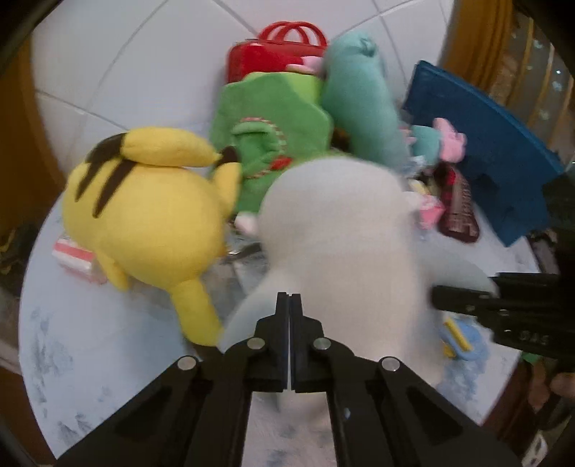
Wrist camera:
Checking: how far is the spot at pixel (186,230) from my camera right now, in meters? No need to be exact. ~0.19 meters
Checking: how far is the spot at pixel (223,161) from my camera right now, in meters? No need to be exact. ~0.27 meters
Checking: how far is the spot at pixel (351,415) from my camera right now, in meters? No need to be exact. ~0.04 meters
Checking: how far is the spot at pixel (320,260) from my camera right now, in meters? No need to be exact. ~0.14 meters
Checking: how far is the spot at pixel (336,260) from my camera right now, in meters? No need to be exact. ~0.14 meters
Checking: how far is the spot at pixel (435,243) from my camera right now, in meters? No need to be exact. ~0.34 meters
